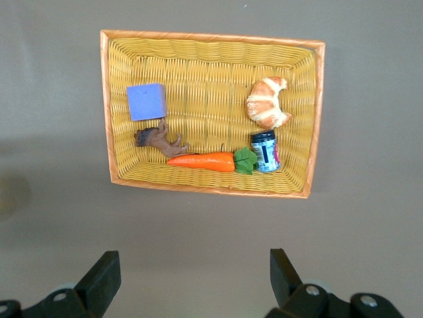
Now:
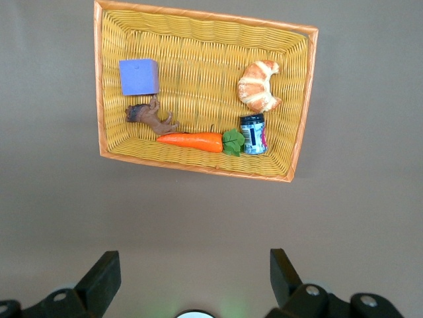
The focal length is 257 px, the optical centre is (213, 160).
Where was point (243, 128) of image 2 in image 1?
[254, 146]
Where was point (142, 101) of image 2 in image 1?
[150, 125]
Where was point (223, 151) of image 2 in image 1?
[235, 170]
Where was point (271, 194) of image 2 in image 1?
[287, 211]
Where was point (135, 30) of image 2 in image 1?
[140, 56]
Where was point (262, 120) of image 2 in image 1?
[274, 137]
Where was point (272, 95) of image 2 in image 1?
[282, 111]
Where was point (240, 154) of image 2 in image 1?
[252, 172]
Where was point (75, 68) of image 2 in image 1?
[82, 96]
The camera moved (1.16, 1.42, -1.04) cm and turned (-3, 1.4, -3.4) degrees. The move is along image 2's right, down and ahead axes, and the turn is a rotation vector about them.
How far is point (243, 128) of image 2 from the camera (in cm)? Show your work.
In image 1: (254, 146)
Lens distortion: small
With the camera's turn undone = (254, 146) rotated by (3, -1.4, 3.4) degrees = (249, 135)
Parallax in y = 135 - 128 = 7 px, too small to triangulate
Depth ~ 51.6 cm
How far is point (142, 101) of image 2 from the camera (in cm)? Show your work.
In image 1: (150, 125)
Lens distortion: small
With the camera's turn undone = (150, 125) rotated by (3, -1.4, 3.4) degrees = (145, 107)
Parallax in y = 107 - 101 = 6 px, too small to triangulate
Depth ~ 53.2 cm
